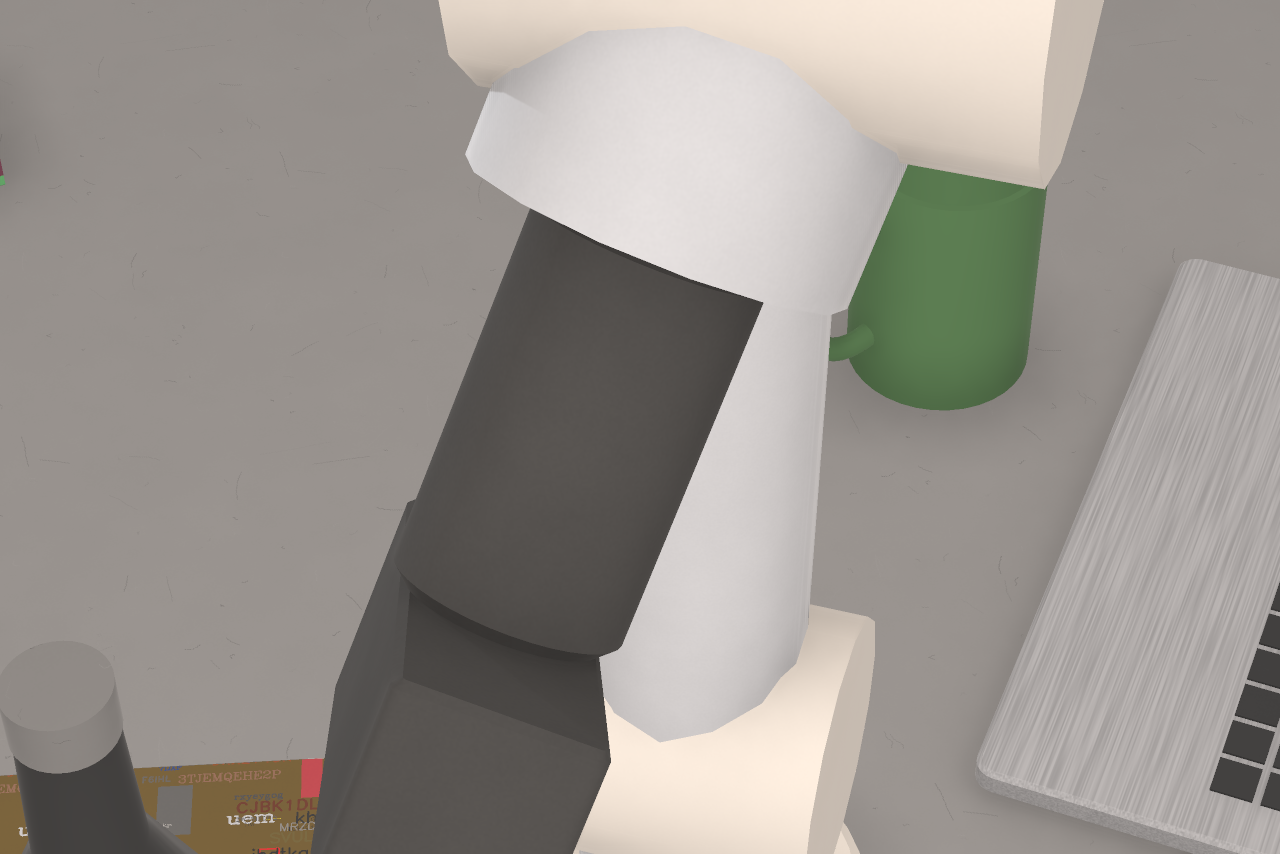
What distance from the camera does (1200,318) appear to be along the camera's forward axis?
128.0 centimetres

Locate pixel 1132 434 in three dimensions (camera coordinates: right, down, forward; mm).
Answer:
(202, 3, 1231)

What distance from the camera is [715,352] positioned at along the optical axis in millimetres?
529

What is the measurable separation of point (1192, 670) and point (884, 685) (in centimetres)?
11.7

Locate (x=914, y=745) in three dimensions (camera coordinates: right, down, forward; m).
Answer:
(0.104, 0.120, 1.132)

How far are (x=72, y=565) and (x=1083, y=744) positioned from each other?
406 mm

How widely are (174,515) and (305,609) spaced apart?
7.7 cm

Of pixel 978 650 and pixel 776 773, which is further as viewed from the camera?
pixel 978 650

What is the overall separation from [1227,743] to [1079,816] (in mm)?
63

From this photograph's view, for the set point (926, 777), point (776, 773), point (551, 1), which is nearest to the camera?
point (551, 1)

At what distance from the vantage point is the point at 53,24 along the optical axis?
1.45 m

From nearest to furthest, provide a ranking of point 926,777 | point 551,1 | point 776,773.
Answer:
point 551,1
point 776,773
point 926,777

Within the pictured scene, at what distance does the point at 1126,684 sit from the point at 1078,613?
0.127 ft

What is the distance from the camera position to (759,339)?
83.9 cm

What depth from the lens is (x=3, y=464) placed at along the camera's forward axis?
1240 millimetres

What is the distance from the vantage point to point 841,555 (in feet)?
3.94

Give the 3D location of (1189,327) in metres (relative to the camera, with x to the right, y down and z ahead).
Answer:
(0.234, -0.042, 1.276)

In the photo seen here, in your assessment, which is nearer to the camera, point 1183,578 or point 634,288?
point 634,288

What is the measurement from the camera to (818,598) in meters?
1.19

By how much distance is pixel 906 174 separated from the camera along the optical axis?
1.26 meters

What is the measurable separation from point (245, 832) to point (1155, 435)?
0.43 metres

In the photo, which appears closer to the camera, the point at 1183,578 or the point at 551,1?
the point at 551,1

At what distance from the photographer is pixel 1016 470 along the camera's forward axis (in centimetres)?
123.4
